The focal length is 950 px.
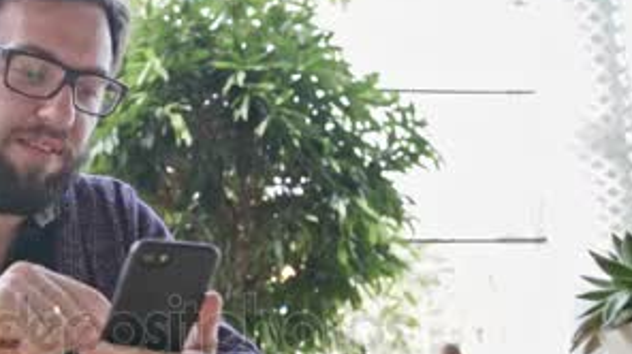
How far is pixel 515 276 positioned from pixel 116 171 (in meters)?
4.73

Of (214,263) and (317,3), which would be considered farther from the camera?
(317,3)

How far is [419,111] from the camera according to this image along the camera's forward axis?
3216 millimetres

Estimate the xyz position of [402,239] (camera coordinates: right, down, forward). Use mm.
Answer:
(279, 208, 3169)

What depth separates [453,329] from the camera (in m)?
6.86

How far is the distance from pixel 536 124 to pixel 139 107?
486 cm

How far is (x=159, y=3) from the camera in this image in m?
3.06

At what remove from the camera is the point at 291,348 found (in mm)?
2968

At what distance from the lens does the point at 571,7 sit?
6.82 m

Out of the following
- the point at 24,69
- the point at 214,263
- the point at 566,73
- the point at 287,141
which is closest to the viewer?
the point at 214,263

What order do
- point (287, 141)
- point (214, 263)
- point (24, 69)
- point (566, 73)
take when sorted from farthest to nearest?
1. point (566, 73)
2. point (287, 141)
3. point (24, 69)
4. point (214, 263)

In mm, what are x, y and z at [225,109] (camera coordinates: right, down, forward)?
(-275, -203, 2858)

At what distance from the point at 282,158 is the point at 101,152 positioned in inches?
21.4

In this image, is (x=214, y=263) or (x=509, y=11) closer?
(x=214, y=263)

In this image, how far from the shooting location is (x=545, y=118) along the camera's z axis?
6.90 metres

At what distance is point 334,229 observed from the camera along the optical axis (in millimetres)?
2858

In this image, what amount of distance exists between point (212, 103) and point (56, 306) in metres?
2.01

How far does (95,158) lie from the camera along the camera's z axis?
279 cm

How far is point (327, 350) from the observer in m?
3.06

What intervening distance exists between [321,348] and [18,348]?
7.12ft

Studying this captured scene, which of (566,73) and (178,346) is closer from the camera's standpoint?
(178,346)

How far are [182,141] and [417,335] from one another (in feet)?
14.0

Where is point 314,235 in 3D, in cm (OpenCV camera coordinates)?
(-1, 18, 284)
